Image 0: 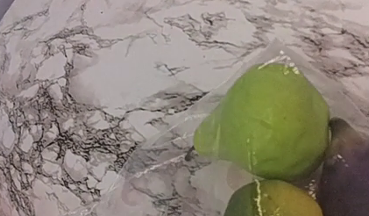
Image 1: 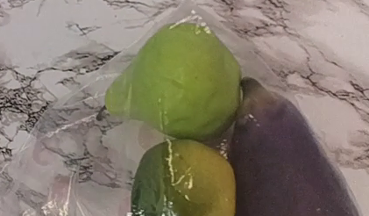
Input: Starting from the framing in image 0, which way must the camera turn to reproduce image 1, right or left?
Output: right
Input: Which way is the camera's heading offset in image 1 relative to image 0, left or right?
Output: right
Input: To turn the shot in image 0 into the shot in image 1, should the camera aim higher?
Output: no
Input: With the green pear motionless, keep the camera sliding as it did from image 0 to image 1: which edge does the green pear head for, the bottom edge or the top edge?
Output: the top edge
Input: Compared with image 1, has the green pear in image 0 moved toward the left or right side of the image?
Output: right
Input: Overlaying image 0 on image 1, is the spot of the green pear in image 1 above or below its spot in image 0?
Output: above
